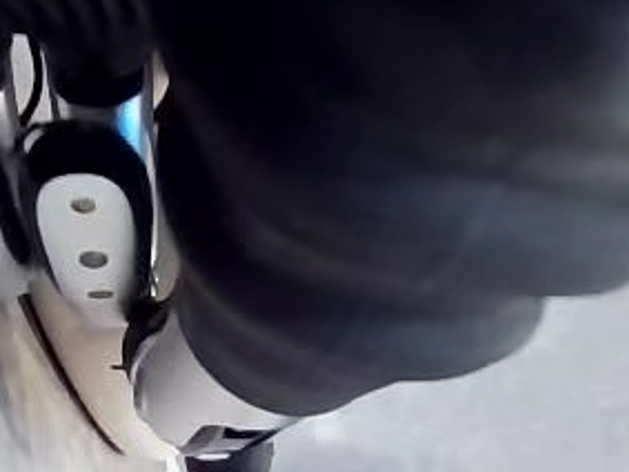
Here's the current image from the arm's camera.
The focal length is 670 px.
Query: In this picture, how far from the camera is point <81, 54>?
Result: 8.3 cm
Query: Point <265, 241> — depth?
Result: 7.3 cm
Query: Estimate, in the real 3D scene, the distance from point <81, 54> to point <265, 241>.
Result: 3.4 cm
